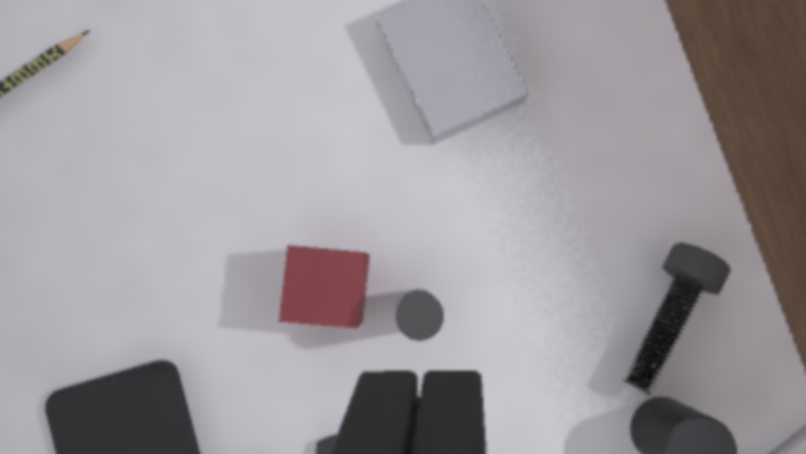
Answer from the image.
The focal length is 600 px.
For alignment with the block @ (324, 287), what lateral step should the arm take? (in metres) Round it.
Just about 0.07 metres left.

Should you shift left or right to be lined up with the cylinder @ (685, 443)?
I'd say right.

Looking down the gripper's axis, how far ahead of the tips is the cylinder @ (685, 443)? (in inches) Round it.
8 inches more.

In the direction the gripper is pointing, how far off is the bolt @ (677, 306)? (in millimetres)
The bolt @ (677, 306) is 258 millimetres ahead.

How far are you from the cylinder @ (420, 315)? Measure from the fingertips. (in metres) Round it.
0.21 metres from the fingertips.

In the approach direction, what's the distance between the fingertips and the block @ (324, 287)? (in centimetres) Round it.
23 centimetres more.

